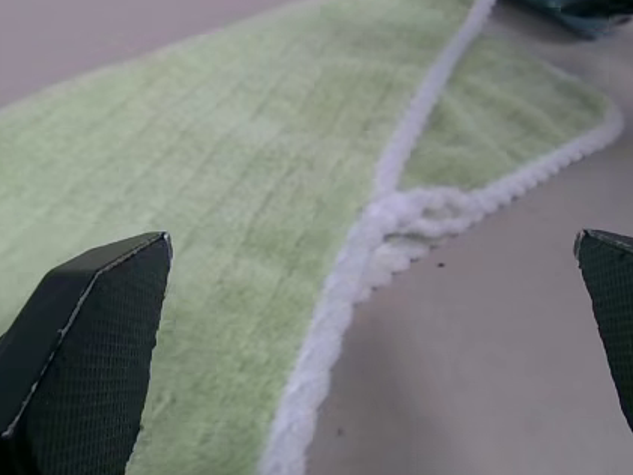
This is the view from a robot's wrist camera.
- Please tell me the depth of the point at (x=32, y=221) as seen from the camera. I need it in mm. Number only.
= 146
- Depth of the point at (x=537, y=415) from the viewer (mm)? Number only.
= 141
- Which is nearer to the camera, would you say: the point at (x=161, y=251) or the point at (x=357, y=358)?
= point at (x=161, y=251)
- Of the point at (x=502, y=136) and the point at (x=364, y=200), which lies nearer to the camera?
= point at (x=364, y=200)
